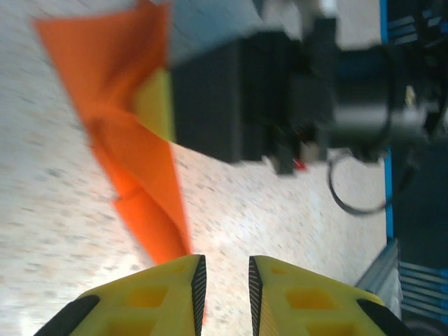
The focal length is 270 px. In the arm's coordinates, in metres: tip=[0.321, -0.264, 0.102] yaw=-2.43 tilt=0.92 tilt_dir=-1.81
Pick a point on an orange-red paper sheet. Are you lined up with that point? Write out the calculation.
Orange-red paper sheet: pixel (105, 55)
Going straight down, the gripper lands at: (111, 227)
Gap right in the image ~ -0.006 m
Gap up in the image ~ 0.097 m
Image right, in the arm's axes = (cos(yaw), sin(yaw)) = (cos(-2.43), sin(-2.43)) = (-0.757, -0.653)
Image up, in the arm's axes = (-sin(yaw), cos(yaw)) = (0.653, -0.757)
Move = gap right * image right + gap up * image up = -0.006 * (-0.757, -0.653) + 0.097 * (0.653, -0.757) = (0.068, -0.070) m
New position = tip + move = (0.321, -0.264) + (0.068, -0.070) = (0.389, -0.334) m
Distance to move = sqrt(0.068**2 + (-0.070)**2) = 0.098 m
Lined up (within 0.02 m)? 0.098 >= 0.02, so no
